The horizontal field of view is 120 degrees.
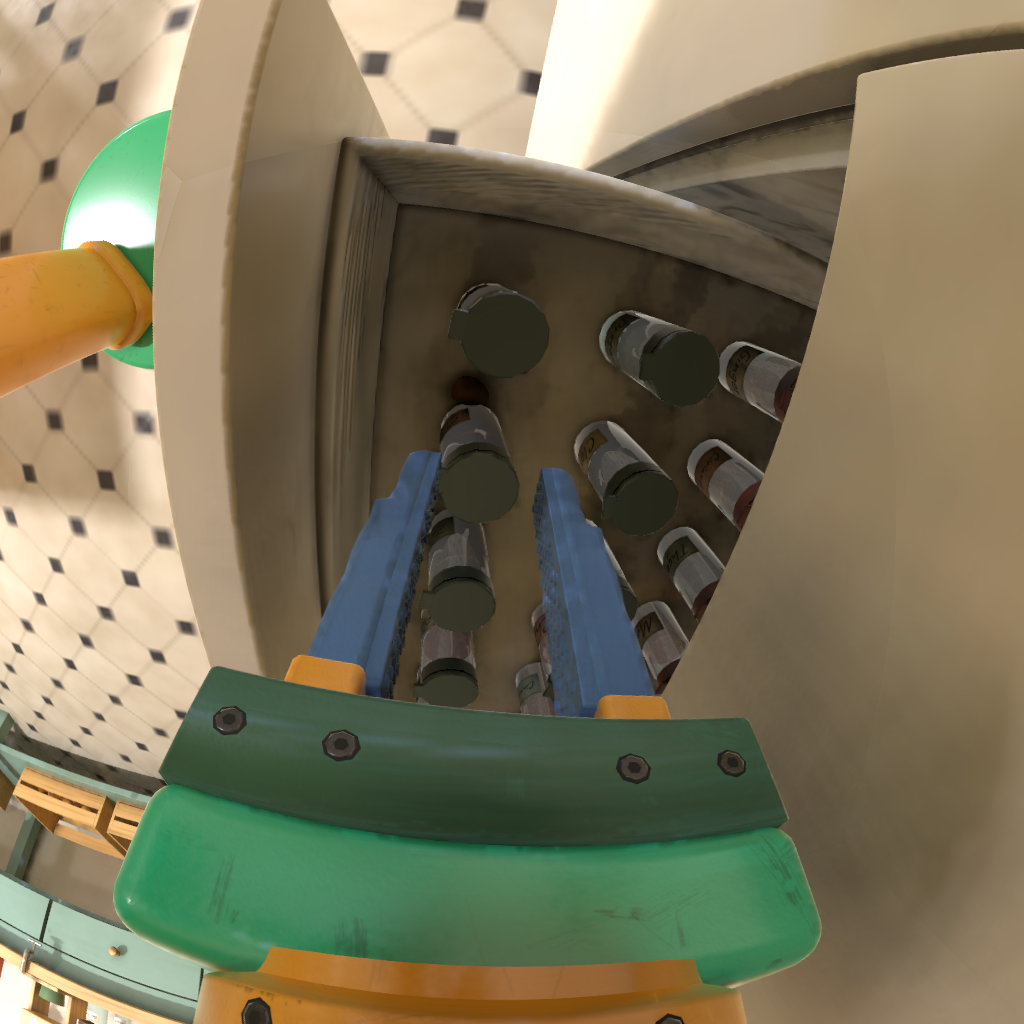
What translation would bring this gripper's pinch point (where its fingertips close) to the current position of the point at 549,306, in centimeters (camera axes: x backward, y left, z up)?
(-12.6, -3.2, 12.1)

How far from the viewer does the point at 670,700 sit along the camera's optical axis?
0.412ft

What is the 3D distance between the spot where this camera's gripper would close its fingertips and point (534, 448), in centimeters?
17.9

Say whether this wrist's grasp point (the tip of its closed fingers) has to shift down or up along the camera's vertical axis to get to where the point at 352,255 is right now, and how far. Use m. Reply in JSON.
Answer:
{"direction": "up", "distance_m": 0.081}

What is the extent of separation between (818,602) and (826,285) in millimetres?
63

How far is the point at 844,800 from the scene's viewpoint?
0.200 ft

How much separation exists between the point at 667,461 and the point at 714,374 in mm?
131

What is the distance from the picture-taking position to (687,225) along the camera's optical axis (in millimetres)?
157

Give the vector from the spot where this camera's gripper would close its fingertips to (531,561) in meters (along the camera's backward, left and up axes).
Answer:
(-0.222, -0.024, -0.050)

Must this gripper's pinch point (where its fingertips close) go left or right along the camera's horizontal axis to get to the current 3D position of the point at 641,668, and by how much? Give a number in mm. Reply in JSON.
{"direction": "right", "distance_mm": 33}

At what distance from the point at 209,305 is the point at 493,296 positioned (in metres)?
0.15

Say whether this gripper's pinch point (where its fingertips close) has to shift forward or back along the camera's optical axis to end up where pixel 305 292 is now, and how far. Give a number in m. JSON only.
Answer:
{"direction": "back", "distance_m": 0.045}

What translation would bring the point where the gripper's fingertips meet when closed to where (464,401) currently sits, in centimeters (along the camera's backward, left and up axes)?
(-13.3, 2.2, 5.9)

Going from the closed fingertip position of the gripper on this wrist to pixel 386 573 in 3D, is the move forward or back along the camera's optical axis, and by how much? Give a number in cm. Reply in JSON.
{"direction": "back", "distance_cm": 6.8}

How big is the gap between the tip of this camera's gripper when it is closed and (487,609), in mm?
142

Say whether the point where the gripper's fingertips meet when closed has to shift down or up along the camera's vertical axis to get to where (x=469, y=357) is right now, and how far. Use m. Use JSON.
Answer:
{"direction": "up", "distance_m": 0.061}

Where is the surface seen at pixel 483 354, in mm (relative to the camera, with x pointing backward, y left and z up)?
(-217, 13, 72)

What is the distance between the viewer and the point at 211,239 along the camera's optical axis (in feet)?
0.22

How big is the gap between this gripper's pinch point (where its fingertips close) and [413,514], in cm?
4.8

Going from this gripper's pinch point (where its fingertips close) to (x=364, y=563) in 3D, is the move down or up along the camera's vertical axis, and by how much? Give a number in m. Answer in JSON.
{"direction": "down", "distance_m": 0.022}
